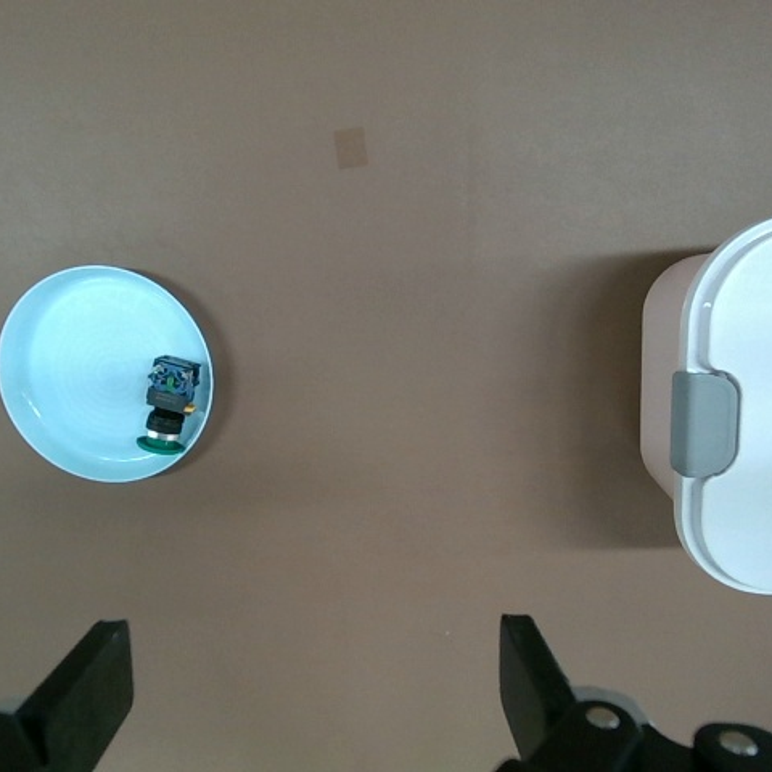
Prompt: How far should the hand move laterally to line up with the light blue plate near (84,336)?
Response: left 226 millimeters

Prompt: For the gripper to line up with the light blue plate, what vertical move in the gripper's frame is needed?
Response: up 78 millimeters

Prompt: What forward advance puts the fingertips level with the light blue plate?
Response: 376 millimeters

